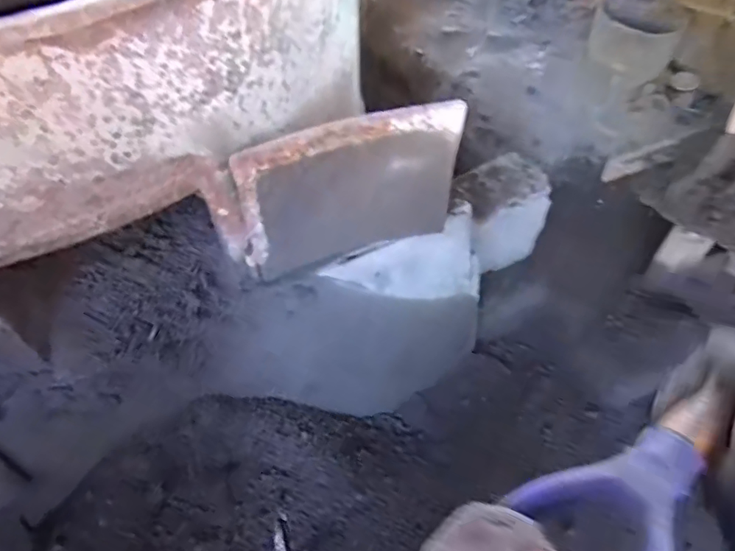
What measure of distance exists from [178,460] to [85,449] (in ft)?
0.572

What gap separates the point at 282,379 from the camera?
119.0cm

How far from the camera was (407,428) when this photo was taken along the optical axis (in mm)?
1381

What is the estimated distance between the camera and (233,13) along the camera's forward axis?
2.290ft

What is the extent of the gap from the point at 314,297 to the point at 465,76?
1.254 metres

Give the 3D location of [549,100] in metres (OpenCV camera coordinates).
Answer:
(0.674, -0.649, 1.959)

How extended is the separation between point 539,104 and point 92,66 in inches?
66.54

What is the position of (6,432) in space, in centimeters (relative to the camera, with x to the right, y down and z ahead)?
(-63.2, 27.4, 92.2)

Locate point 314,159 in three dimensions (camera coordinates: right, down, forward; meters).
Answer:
(-0.088, -0.194, 0.884)

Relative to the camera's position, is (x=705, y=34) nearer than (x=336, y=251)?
No

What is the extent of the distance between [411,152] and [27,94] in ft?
1.866

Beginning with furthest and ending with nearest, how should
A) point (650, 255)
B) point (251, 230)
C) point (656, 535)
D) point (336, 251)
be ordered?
point (650, 255) → point (336, 251) → point (251, 230) → point (656, 535)

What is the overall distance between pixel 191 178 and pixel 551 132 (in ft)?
4.848

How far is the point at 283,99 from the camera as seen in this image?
0.854m

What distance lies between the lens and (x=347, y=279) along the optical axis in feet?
3.676

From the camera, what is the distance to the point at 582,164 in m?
1.814

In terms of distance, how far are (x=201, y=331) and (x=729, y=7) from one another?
1.908 meters

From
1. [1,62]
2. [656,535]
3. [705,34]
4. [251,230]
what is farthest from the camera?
[705,34]

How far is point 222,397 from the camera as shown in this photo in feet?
3.653

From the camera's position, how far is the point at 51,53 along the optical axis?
0.569 meters

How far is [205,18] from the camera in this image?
66.5 centimetres

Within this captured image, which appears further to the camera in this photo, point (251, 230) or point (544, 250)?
point (544, 250)

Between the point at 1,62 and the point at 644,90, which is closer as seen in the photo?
the point at 1,62
